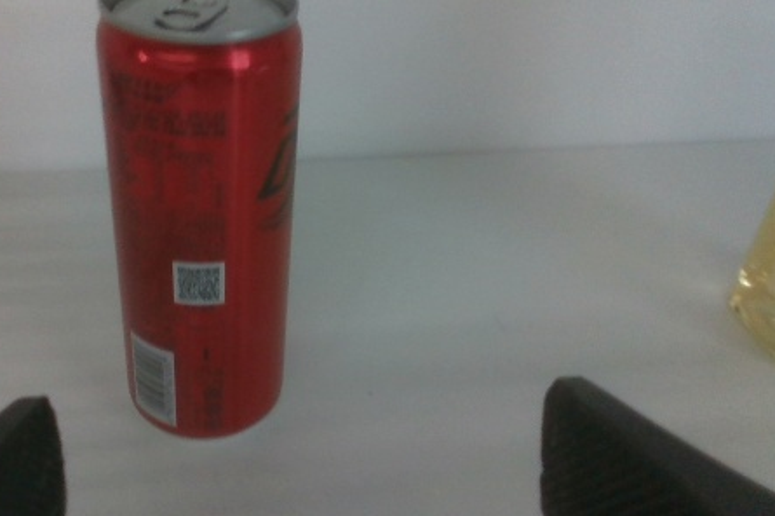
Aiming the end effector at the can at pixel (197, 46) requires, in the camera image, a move up.
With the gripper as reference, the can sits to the left.
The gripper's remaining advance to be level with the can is 3.4 in.
